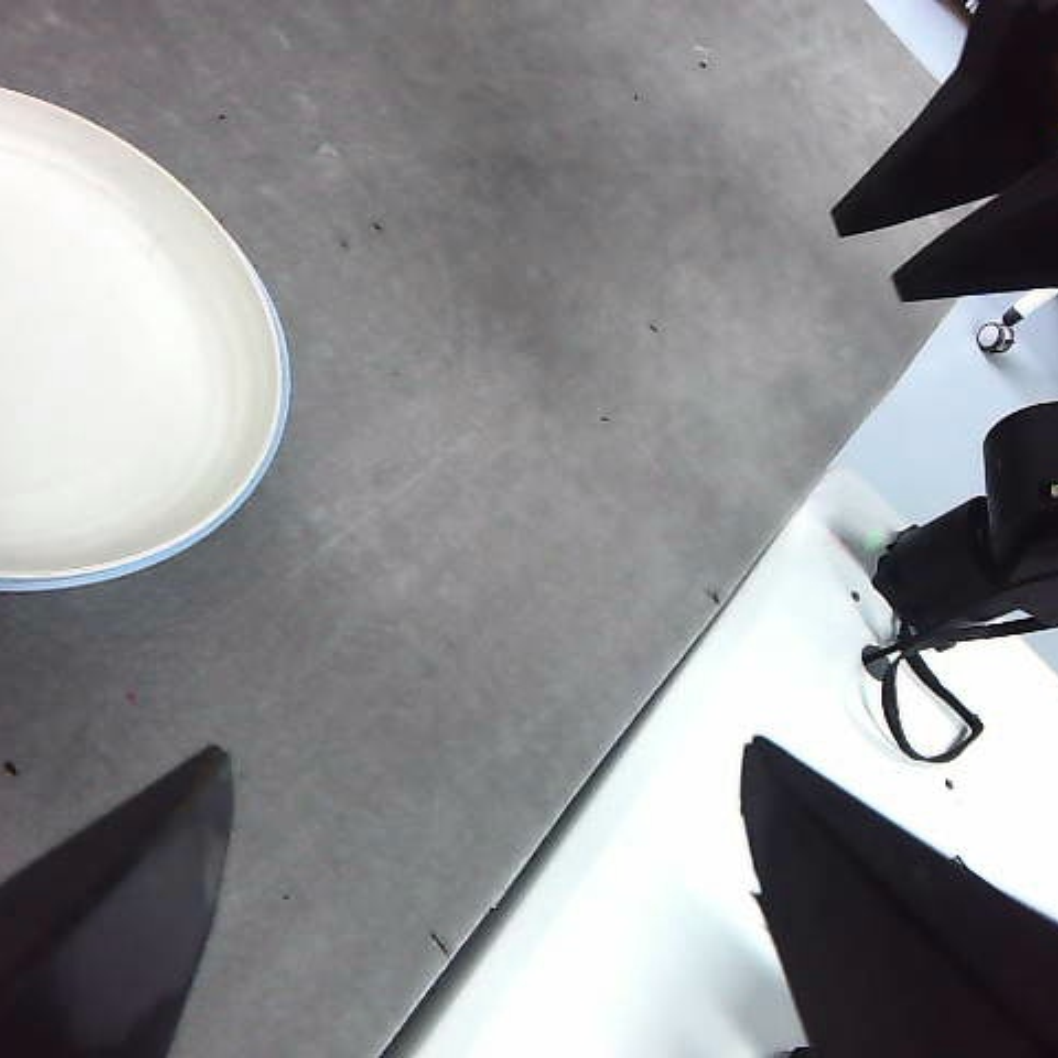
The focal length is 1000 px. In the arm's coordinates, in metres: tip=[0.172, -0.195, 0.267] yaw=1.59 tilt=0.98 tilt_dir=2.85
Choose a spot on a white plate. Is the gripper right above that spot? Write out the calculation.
White plate: at (29, 362)
Spot straight below the gripper: (177, 1004)
Gap right in the picture ≈ -0.088 m
Gap up in the picture ≈ 0.203 m
Picture right, in the arm's axes = (cos(yaw), sin(yaw)) = (cos(1.59), sin(1.59)) = (-0.019, 1.000)
Picture up, in the arm's axes = (-sin(yaw), cos(yaw)) = (-1.000, -0.019)
Move = gap right × picture right + gap up × picture up = -0.088 × (-0.019, 1.000) + 0.203 × (-1.000, -0.019) = (-0.201, -0.092) m
Target = tip + move = (0.172, -0.195) + (-0.201, -0.092) = (-0.029, -0.287) m
Length of the move = √((-0.201)² + (-0.092)²) = 0.221 m
Lined up (within 0.02 m)? 0.221 ≥ 0.02, so no
